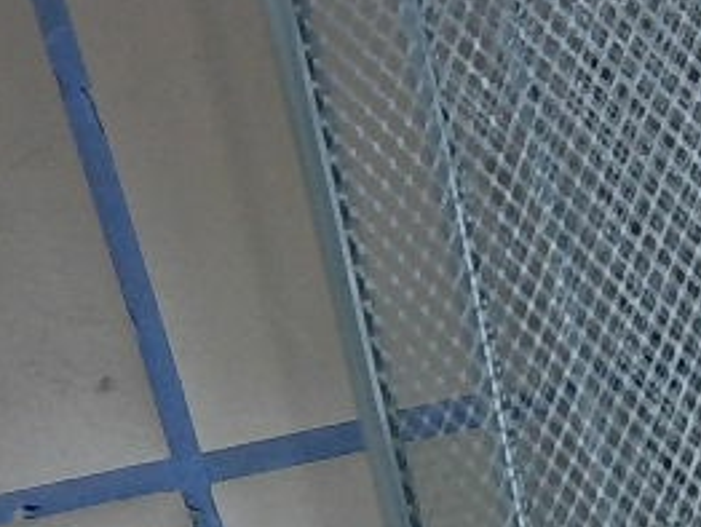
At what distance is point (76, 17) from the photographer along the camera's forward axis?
392 mm

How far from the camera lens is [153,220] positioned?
39.3cm

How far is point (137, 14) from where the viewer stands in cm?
38.6

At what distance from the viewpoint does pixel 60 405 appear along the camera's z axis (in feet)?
1.34

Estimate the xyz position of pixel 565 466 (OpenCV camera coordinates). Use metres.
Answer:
(0.064, 0.060, 0.363)

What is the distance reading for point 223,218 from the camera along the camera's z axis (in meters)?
0.39

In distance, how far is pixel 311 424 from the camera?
0.39 metres

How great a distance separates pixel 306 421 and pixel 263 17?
4.72 inches

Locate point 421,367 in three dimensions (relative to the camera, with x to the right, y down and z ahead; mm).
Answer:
(21, 31, 375)

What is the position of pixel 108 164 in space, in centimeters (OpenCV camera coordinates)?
(-7.2, -2.9, 39.5)

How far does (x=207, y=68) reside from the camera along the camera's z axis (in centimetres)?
38.3

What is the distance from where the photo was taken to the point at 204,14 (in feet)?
1.25

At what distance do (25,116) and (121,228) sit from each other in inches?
1.72

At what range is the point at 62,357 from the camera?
0.41 metres
